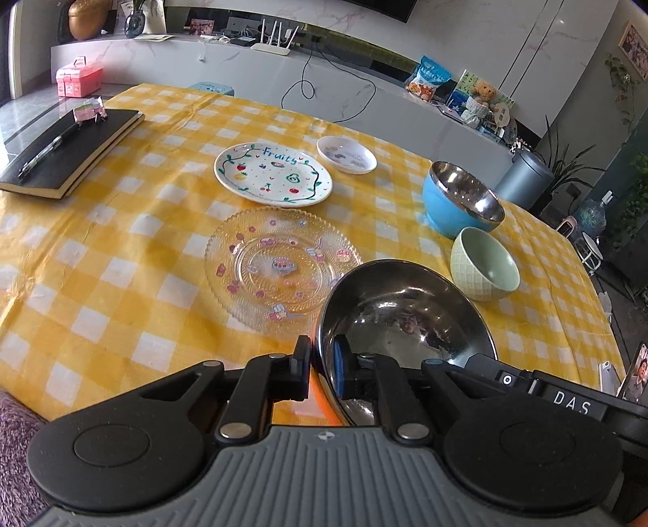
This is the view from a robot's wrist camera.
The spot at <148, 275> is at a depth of 222 mm.
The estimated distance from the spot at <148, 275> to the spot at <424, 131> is 1570 mm.
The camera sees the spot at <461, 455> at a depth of 48 mm.
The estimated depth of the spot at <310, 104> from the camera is 1376 mm.
